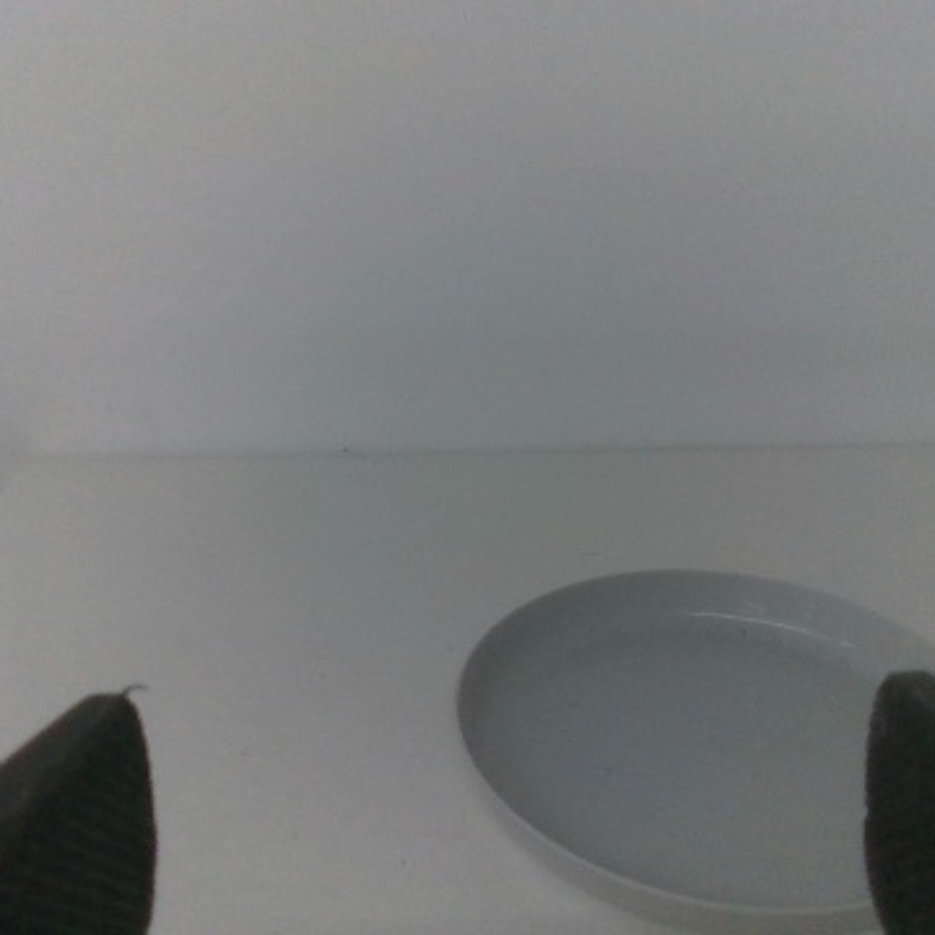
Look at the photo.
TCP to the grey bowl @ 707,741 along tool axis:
242 mm.
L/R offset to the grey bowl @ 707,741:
77 mm to the right.
